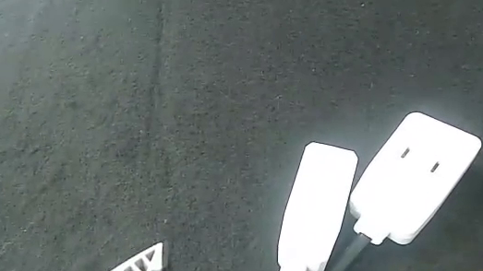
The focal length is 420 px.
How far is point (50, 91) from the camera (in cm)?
27.7
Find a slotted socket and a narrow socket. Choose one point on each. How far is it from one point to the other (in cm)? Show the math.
Slotted socket: pixel (415, 177), depth ≈ 16.9 cm
Narrow socket: pixel (318, 210), depth ≈ 16.6 cm
Difference in the image plane ≈ 4.2 cm
Depth difference = 16.9 - 16.6 = 0.3 cm
Total distance = √(difference in the image plane² + depth difference²) = √(4.2² + 0.3²) = 4.2 cm
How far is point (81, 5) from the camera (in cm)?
31.7
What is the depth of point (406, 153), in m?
0.177
